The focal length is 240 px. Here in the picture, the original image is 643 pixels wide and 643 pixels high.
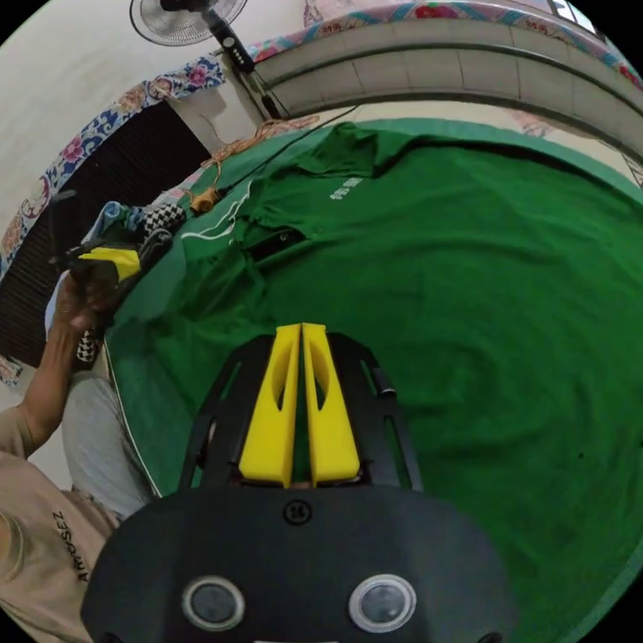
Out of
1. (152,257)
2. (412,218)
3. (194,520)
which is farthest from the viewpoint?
(152,257)

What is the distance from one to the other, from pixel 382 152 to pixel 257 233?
0.26m

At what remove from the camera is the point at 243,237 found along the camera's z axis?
39.0cm

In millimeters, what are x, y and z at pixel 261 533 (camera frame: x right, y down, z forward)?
(-12, 45, 37)

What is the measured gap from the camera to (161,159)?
0.93 metres

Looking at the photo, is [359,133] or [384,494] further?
[359,133]

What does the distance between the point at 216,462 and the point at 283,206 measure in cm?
42.4

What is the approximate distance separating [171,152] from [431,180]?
1.38 meters

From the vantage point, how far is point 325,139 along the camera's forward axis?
1.450ft

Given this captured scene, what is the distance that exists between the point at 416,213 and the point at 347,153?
0.769 ft

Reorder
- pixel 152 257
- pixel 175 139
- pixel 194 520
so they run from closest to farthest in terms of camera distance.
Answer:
pixel 194 520, pixel 152 257, pixel 175 139

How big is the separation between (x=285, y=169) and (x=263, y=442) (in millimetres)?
527

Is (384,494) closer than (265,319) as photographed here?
Yes

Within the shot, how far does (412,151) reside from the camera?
0.35 m

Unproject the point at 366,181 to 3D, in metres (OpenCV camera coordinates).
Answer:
(0.078, -0.234, 0.358)

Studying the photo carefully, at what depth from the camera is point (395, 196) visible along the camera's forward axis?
0.32 meters

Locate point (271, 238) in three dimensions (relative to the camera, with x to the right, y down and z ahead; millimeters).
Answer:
(-75, -127, 347)

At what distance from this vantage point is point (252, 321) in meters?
0.29

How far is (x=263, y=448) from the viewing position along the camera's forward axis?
0.207 feet

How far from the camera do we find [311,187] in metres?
0.40

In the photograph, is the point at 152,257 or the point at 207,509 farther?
the point at 152,257

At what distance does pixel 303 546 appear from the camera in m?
0.04

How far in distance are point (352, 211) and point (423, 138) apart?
0.698 ft
